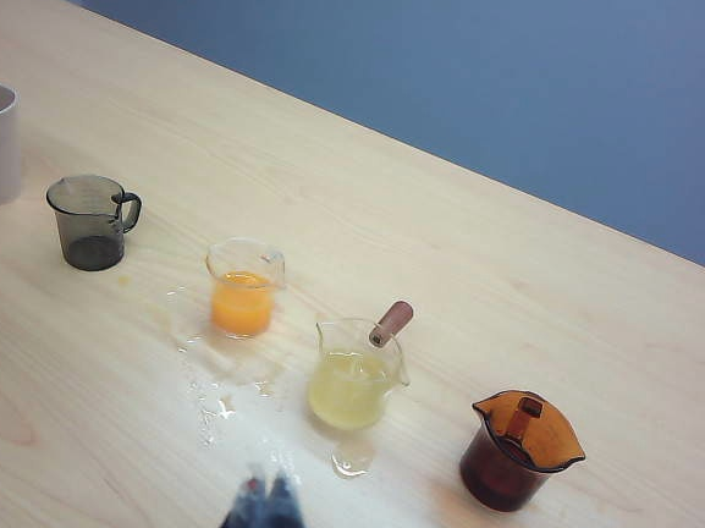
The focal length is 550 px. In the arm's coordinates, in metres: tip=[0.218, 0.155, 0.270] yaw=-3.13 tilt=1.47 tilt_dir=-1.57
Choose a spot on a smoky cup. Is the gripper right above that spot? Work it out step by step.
Smoky cup: at (91, 224)
Where the gripper would land: below the picture
Gap right in the picture ≈ -0.154 m
Gap up in the picture ≈ 0.322 m
Picture right, in the arm's axes = (cos(yaw), sin(yaw)) = (cos(-3.13), sin(-3.13)) = (-1.000, -0.012)
Picture up, in the arm's axes = (-sin(yaw), cos(yaw)) = (0.012, -1.000)
Move = gap right × picture right + gap up × picture up = -0.154 × (-1.000, -0.012) + 0.322 × (0.012, -1.000) = (0.158, -0.320) m
New position = tip + move = (0.218, 0.155) + (0.158, -0.320) = (0.376, -0.165) m
Length of the move = √(0.158² + (-0.320)²) = 0.357 m
Lined up (within 0.02 m)? 0.357 ≥ 0.02, so no
